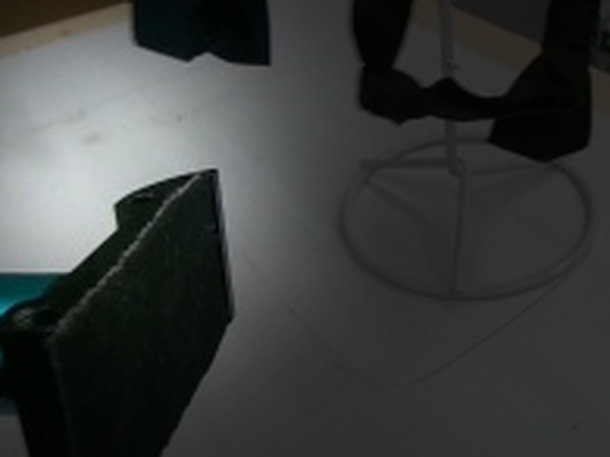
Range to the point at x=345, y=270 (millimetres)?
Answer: around 344 mm
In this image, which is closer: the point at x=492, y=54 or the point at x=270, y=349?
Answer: the point at x=270, y=349
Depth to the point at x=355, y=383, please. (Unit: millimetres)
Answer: around 292 mm
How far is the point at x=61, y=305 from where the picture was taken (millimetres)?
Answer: around 70 mm
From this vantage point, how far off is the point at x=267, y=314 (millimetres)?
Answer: around 331 mm
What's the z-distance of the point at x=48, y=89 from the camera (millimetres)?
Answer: around 546 mm
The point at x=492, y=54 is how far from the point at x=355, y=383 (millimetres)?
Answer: around 343 mm
